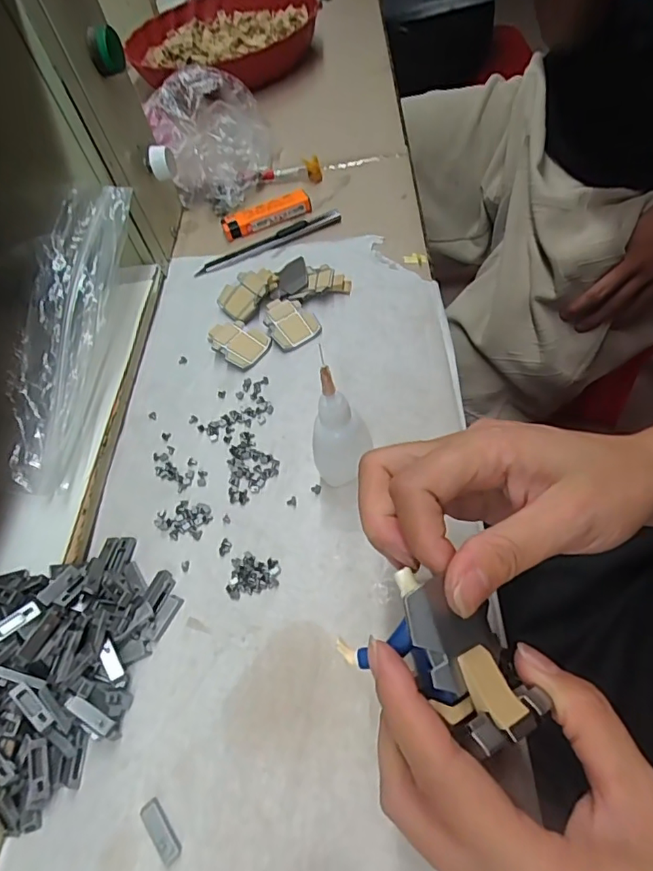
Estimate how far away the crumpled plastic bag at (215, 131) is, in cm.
48.1
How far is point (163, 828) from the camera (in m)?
0.226
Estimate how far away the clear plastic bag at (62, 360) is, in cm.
33.7
